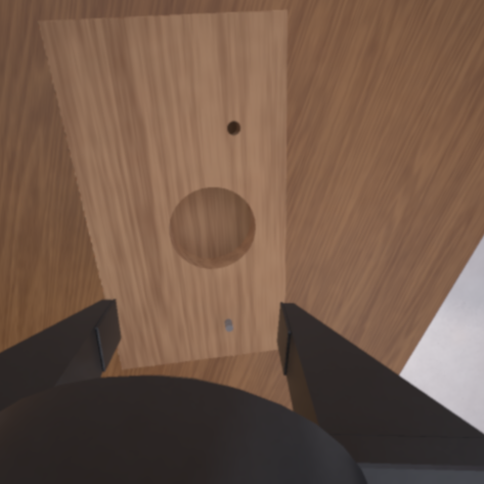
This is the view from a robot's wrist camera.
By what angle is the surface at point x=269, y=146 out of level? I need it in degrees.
0°
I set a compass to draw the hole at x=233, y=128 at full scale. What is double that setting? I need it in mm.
7 mm
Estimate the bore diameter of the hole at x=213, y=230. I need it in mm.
49 mm
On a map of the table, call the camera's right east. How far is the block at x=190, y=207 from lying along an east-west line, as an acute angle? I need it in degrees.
87°
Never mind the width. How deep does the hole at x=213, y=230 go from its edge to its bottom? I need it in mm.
16 mm
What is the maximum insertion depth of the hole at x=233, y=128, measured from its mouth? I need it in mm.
13 mm
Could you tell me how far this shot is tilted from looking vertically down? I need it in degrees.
24°
